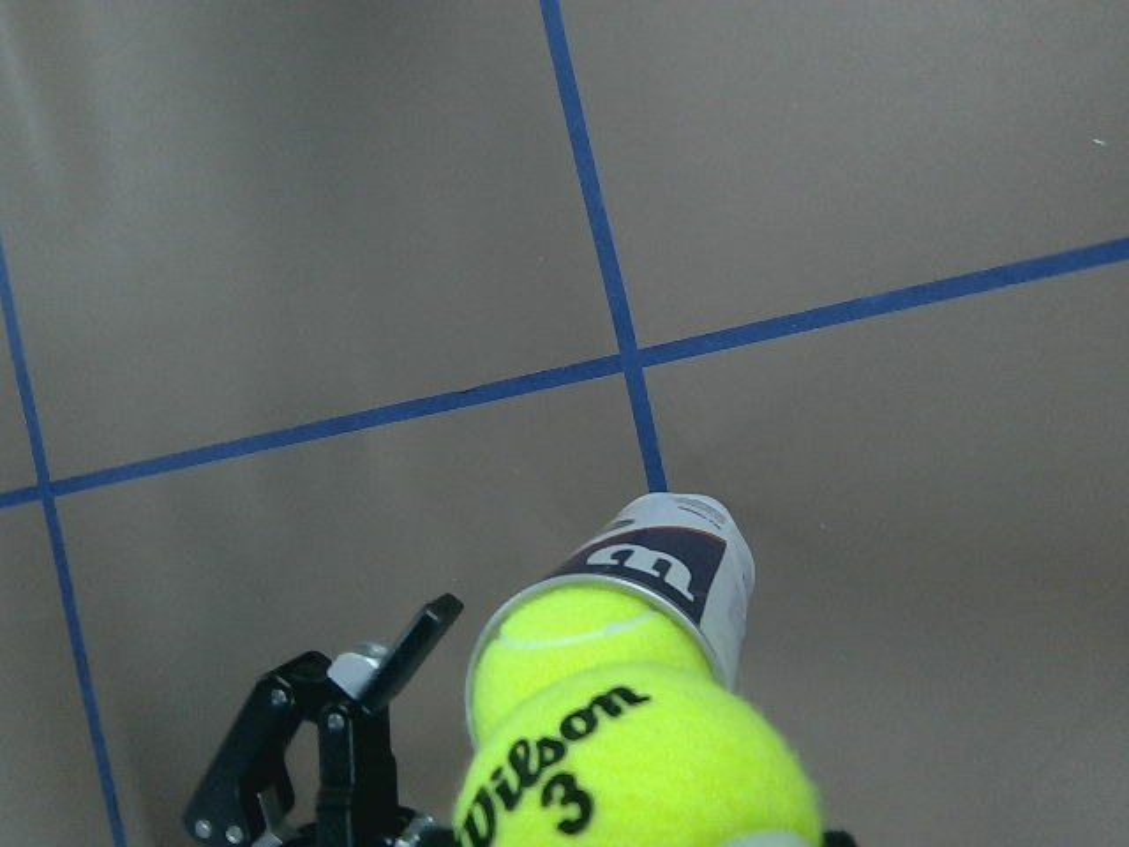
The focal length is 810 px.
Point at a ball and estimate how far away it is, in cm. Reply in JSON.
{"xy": [637, 750], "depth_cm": 14.5}
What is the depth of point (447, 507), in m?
0.471
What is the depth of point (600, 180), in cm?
43.7
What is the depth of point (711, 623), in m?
0.241
